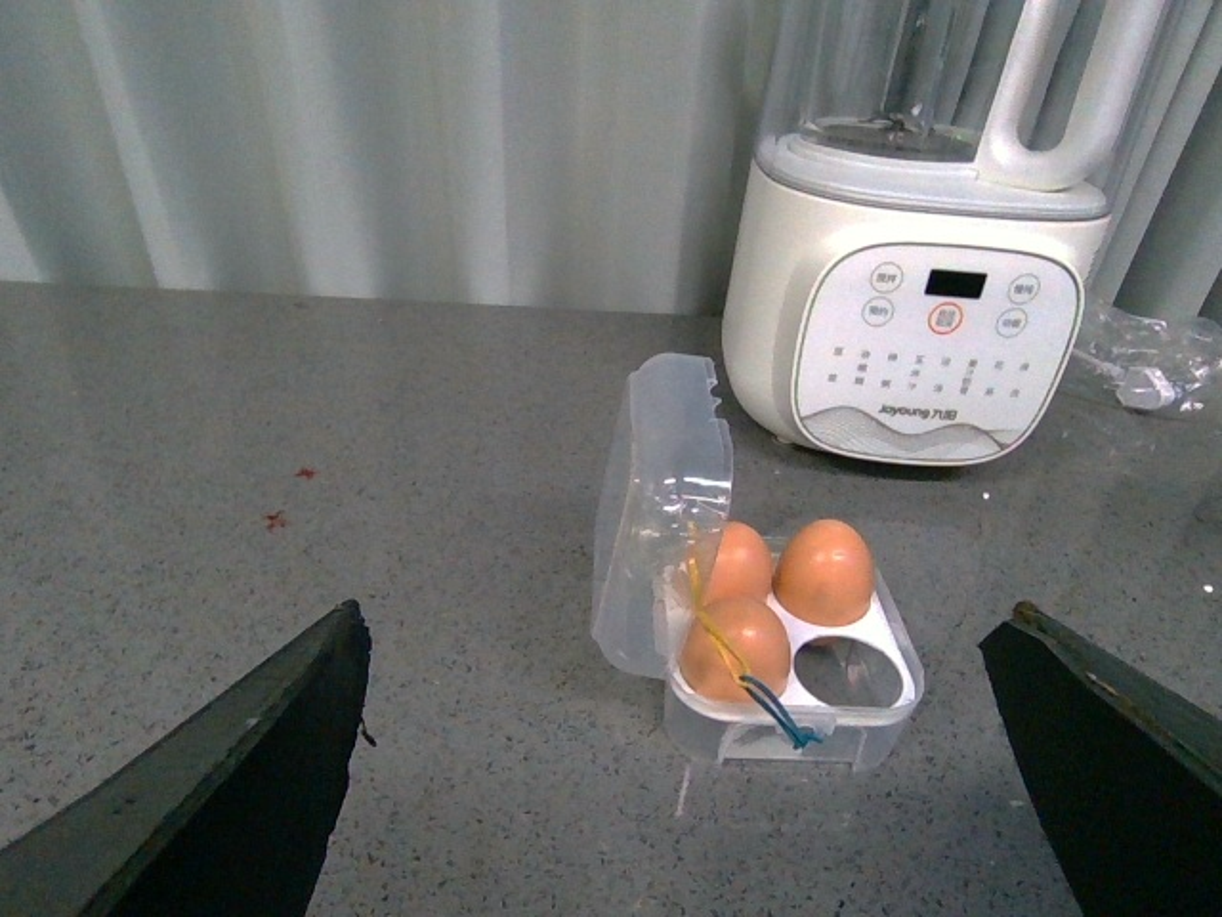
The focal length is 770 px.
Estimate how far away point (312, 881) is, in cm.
8.6
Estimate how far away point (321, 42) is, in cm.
59.3
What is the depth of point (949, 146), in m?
0.447
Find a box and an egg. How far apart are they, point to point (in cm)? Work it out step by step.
Box: at (854, 688), depth ~ 29.2 cm
Egg: at (825, 572), depth ~ 30.8 cm
Difference in the image plane ~ 4.3 cm
Depth difference = 30.8 - 29.2 = 1.6 cm
Total distance = sqrt(difference in the image plane**2 + depth difference**2) = sqrt(4.3**2 + 1.6**2) = 4.6 cm
